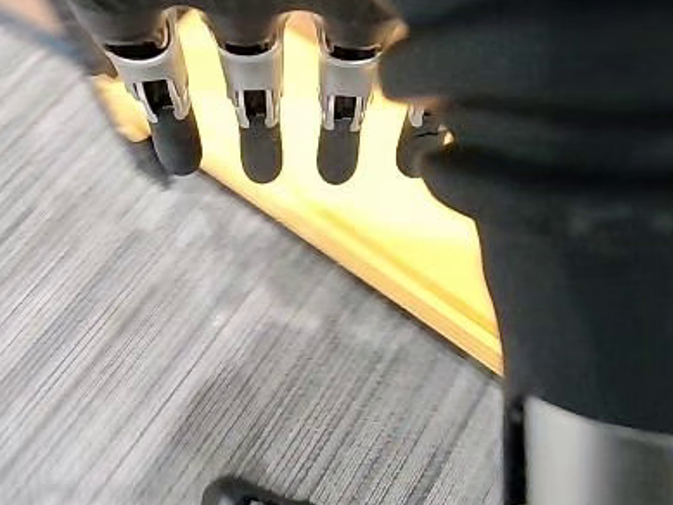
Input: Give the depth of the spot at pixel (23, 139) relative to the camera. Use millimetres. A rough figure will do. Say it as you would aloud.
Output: Six hundred sixty-seven millimetres
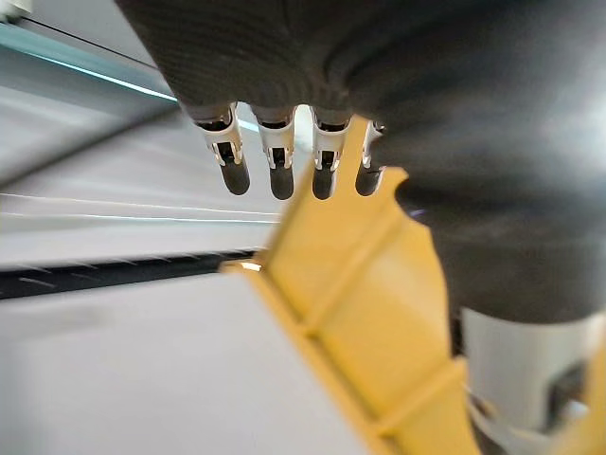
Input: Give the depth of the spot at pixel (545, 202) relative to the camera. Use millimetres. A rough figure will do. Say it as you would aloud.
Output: Forty-nine millimetres
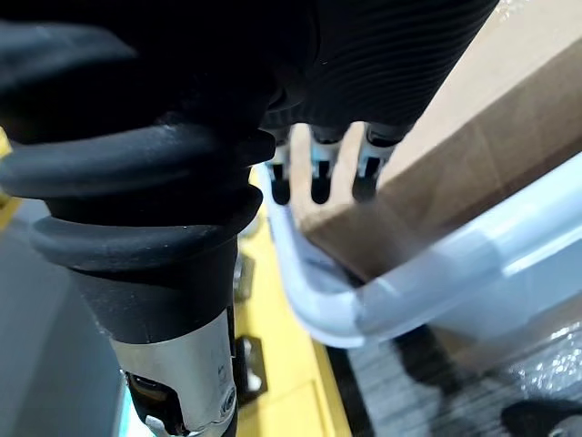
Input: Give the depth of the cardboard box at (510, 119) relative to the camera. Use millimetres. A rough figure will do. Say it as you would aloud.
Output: One hundred forty-three millimetres
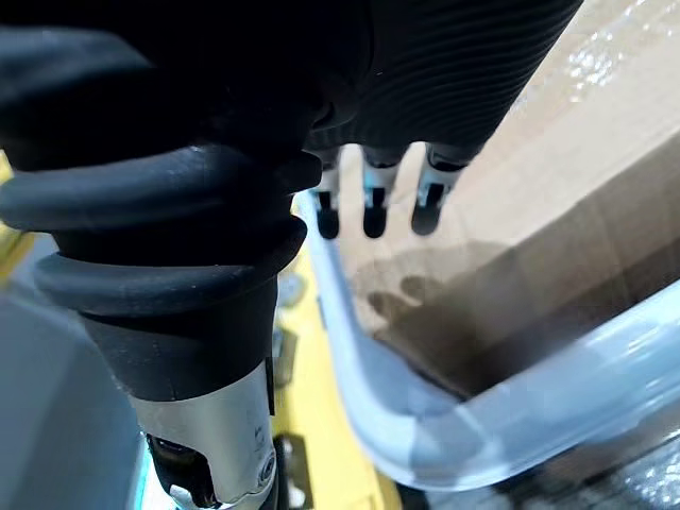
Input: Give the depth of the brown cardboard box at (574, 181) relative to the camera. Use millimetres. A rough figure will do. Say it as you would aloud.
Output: One hundred twenty-nine millimetres
